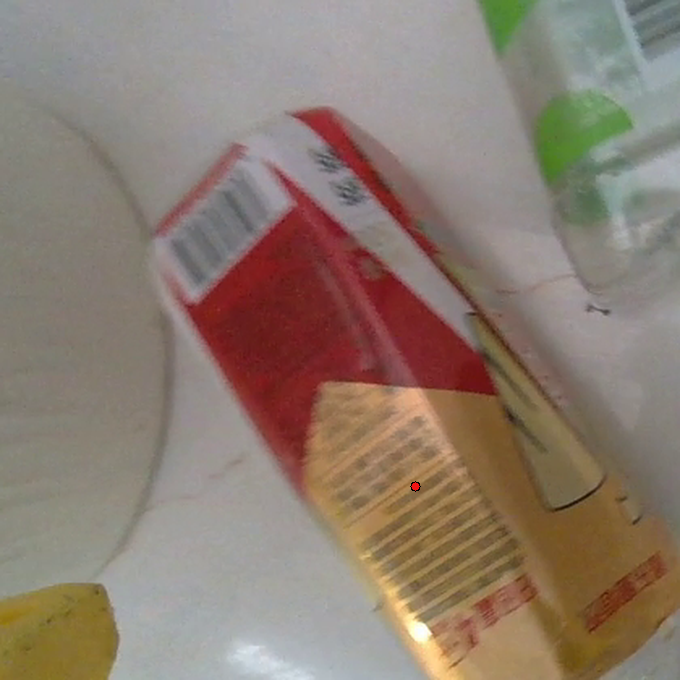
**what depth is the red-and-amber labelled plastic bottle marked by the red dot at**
approx. 0.127 m

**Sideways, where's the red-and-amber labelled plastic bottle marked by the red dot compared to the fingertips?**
left 0.001 m

